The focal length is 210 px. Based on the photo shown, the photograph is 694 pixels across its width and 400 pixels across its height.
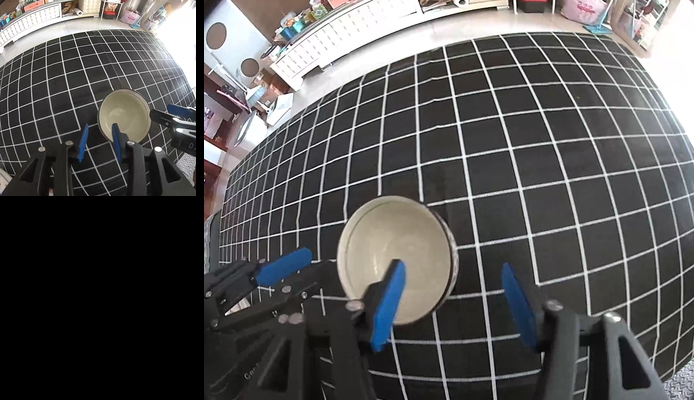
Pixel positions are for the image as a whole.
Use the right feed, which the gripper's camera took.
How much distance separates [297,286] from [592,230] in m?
0.251

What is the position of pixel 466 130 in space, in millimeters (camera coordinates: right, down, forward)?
(20, -80, 234)

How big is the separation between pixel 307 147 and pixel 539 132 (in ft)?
1.178

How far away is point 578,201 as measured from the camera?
0.185 m

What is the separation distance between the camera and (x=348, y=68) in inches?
43.13

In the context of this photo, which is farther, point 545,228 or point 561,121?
point 561,121

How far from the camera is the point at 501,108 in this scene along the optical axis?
0.234m

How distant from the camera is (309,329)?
0.059 m

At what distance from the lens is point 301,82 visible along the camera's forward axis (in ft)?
4.082

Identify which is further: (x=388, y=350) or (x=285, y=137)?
(x=285, y=137)

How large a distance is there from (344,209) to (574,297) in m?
0.276

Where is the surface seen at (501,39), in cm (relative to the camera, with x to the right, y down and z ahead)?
(8.7, -27.6, 27.7)

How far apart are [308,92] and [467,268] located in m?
1.667

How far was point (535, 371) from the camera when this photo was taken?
0.473 feet

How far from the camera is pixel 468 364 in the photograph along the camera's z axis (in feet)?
0.530

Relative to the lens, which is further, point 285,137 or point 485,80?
point 285,137

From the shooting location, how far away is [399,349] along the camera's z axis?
180mm
